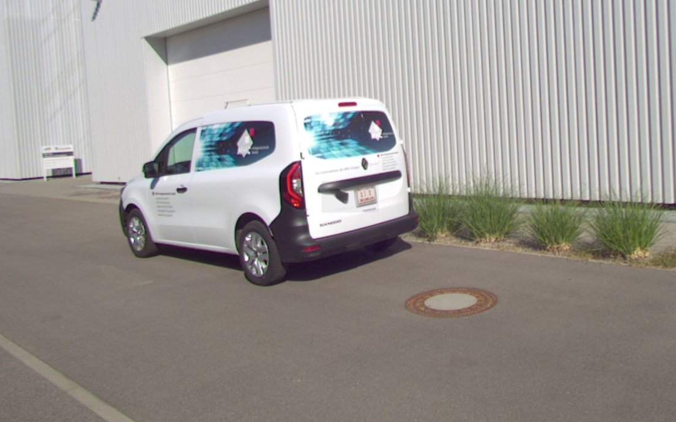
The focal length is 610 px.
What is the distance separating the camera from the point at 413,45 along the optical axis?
10450 mm

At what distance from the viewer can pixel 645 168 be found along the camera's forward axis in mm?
7700

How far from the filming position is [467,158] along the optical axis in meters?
9.89

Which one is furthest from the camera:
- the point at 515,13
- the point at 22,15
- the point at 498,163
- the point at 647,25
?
the point at 22,15

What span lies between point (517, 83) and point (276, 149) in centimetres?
477

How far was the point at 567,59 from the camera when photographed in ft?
27.2

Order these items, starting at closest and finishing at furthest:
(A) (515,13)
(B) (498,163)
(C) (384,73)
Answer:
1. (A) (515,13)
2. (B) (498,163)
3. (C) (384,73)

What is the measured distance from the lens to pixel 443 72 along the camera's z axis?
10031mm

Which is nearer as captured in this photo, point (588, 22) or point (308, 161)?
point (308, 161)

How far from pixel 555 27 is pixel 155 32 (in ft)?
41.3

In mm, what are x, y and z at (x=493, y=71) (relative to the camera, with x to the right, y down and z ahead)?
(2481, -2140, 9272)

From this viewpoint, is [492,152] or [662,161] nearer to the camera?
[662,161]

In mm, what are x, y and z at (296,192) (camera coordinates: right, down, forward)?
(-374, -178, 5748)

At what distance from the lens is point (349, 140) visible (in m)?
6.01

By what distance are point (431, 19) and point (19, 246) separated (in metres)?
7.49

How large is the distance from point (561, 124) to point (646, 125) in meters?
1.26

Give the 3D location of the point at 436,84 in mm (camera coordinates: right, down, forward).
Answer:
(1709, -2128, 10200)

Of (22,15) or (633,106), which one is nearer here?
(633,106)

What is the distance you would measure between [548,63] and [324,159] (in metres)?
4.58

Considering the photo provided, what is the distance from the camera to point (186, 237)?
724 centimetres

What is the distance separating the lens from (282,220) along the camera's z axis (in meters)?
5.78

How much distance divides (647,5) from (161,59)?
14.8m

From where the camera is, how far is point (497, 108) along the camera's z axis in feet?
30.5
